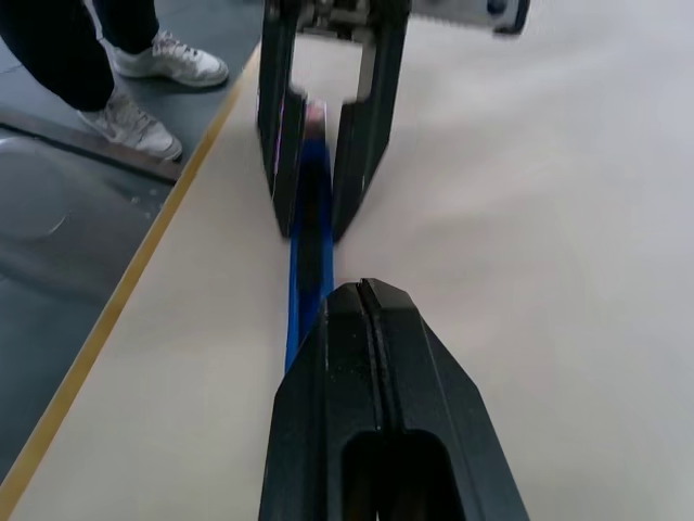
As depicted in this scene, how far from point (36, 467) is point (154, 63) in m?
1.185

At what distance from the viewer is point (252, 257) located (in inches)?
5.59

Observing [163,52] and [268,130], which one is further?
[163,52]

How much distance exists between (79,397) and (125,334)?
21mm

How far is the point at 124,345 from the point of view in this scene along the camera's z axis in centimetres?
13.1

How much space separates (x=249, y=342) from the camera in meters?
0.132

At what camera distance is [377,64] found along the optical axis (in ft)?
0.414

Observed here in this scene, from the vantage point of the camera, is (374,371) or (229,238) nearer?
(374,371)

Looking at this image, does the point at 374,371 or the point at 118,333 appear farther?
the point at 118,333

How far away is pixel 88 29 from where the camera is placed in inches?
34.96

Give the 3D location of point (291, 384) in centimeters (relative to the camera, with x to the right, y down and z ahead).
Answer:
(-0.7, 1.9, 6.5)

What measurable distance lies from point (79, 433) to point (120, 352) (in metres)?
0.024

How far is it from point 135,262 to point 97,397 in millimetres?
43

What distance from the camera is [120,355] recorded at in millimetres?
130

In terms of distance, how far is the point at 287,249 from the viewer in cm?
14.2

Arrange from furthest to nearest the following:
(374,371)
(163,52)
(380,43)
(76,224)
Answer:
(163,52) → (76,224) → (380,43) → (374,371)

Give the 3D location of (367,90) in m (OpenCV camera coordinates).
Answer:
(0.008, -0.052, 0.130)

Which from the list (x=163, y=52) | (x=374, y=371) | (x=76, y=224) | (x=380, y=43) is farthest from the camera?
(x=163, y=52)

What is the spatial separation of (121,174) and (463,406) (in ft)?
3.577

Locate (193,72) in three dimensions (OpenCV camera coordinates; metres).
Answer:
(-0.375, -0.481, 1.083)

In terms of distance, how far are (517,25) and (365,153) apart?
6.1 centimetres

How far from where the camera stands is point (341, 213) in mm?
139

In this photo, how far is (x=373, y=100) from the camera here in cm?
12.8
